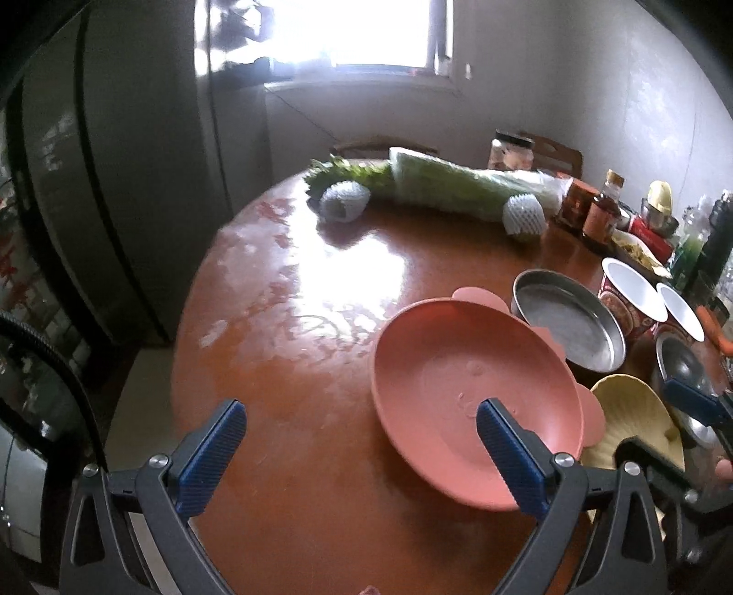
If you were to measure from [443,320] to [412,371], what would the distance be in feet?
0.157

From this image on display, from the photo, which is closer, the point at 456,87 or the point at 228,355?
the point at 228,355

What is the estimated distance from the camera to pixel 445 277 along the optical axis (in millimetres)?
279

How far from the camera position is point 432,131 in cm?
110.6

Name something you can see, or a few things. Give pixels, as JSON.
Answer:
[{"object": "bright window", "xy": [357, 35]}]

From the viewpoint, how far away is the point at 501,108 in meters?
0.988

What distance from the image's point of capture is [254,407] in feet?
0.564

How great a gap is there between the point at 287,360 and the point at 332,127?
1.274 m

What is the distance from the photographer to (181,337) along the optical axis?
21.1cm

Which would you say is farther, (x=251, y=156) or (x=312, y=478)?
(x=251, y=156)

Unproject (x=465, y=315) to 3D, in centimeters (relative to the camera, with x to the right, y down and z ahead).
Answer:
(7.8, -0.3, 20.6)

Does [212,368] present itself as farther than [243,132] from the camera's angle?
No

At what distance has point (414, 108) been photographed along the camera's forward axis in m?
1.029

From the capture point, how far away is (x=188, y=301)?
244mm

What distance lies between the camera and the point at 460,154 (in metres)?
1.180

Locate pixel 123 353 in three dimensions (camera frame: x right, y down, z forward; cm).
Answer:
(-125.7, 17.6, 105.8)

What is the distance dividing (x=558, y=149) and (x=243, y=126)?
140.8 cm

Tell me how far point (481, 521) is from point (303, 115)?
1425 mm
